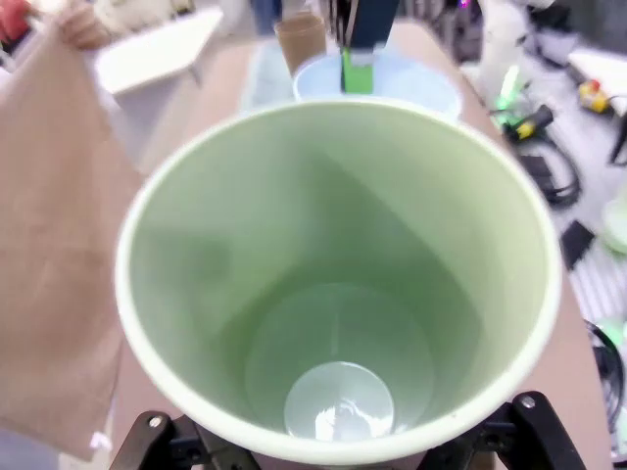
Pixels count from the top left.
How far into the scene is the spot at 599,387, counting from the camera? 0.298 meters
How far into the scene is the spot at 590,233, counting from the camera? 0.556 meters
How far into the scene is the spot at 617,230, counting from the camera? 0.513 meters
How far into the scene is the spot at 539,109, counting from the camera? 0.726 meters
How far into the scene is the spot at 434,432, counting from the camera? 0.060 meters
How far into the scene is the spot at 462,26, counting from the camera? 2.658 meters
